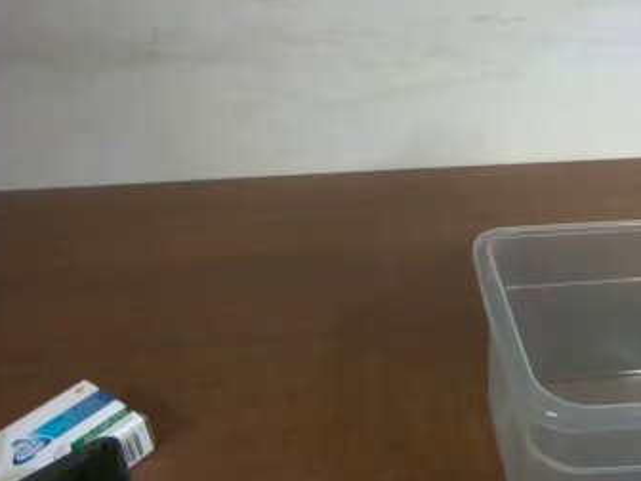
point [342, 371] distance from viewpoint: 37.1cm
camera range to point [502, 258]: 29.5cm
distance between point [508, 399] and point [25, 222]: 48.4cm
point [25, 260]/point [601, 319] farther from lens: Point [25, 260]
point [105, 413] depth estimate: 32.8cm
